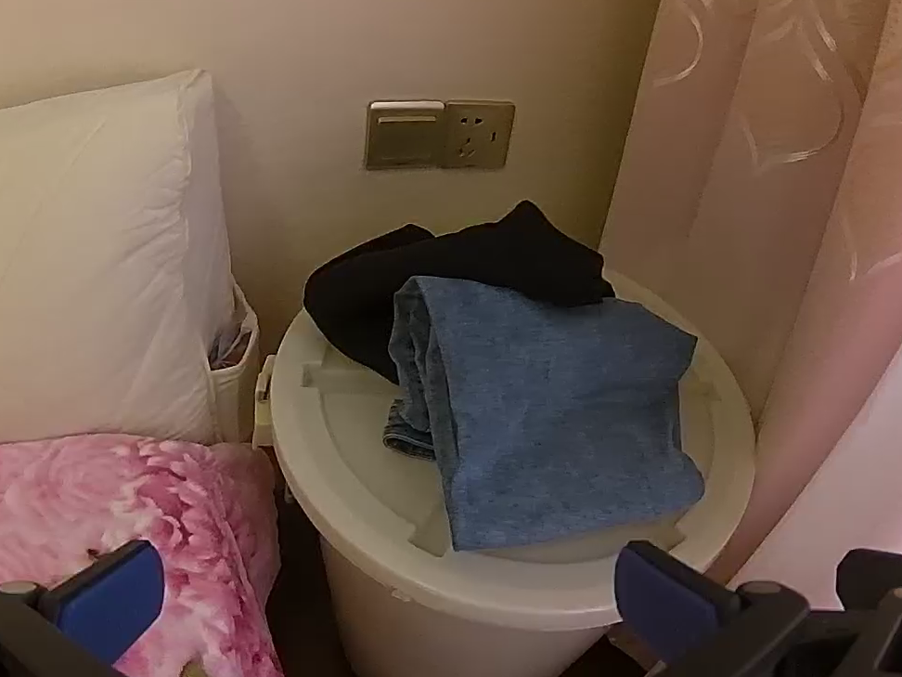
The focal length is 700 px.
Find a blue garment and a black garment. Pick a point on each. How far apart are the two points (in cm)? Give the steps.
Blue garment: pixel (545, 412), depth ≈ 56.0 cm
Black garment: pixel (524, 253), depth ≈ 55.8 cm
Offset in the image plane ≈ 13.1 cm
Depth offset = 56.0 - 55.8 = 0.2 cm
Straight-line distance = √(offset in the image plane² + depth offset²) = √(13.1² + 0.2²) = 13.1 cm
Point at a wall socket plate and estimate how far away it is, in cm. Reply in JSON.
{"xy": [478, 127], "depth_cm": 73.9}
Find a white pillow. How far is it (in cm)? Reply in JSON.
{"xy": [14, 274], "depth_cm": 51.7}
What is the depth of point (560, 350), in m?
0.569
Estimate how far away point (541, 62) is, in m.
0.696
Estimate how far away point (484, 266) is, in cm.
57.1
